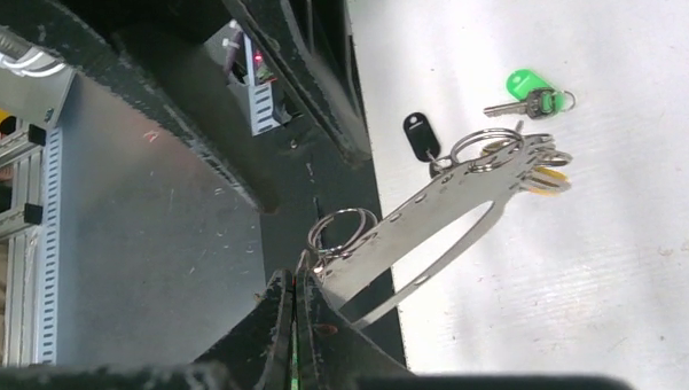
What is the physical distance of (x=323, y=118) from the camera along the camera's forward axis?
0.484ft

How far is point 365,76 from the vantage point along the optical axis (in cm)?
48.1

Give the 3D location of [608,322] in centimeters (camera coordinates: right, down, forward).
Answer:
(17.7, 8.7, 34.5)

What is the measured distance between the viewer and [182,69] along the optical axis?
0.167 metres

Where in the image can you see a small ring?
[335,229]

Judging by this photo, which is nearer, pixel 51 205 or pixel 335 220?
pixel 335 220

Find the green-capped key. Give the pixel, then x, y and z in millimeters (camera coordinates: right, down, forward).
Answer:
[529, 86], at (143, -84, 405)

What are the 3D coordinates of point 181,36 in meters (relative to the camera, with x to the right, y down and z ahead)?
(-0.060, -0.058, 0.178)

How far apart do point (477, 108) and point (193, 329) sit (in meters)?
0.351

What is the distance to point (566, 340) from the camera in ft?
1.159

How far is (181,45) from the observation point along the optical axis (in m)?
0.175

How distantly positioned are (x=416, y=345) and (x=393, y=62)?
254 mm

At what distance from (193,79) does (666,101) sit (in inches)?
13.24

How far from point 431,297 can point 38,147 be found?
0.630 meters

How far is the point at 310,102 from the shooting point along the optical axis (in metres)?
0.144

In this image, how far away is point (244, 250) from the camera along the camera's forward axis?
496 millimetres

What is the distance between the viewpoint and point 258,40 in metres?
0.135

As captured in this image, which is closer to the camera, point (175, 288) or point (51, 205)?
point (175, 288)

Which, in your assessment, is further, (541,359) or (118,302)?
(118,302)
